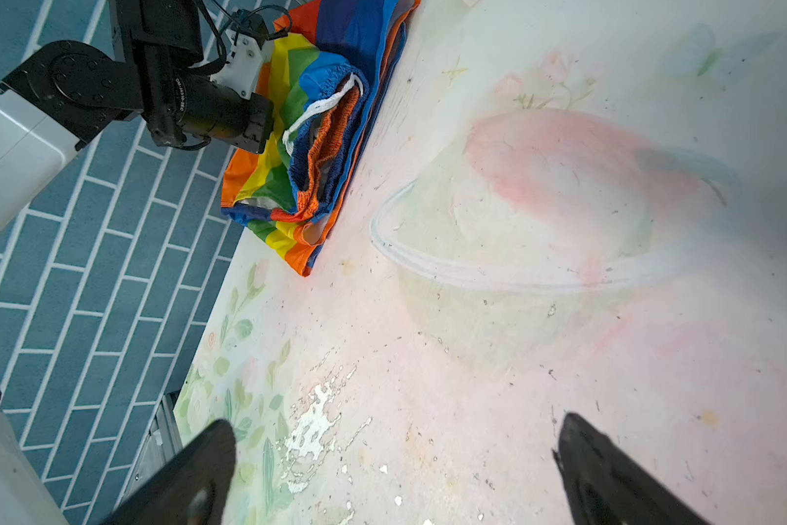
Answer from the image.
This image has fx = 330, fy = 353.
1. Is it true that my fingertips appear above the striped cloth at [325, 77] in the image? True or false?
false
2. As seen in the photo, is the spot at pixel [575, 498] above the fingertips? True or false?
false
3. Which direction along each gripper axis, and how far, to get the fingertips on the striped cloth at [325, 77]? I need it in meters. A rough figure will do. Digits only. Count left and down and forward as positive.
[0.07, -0.07, 0.36]
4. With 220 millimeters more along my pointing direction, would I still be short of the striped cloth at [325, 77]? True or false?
true
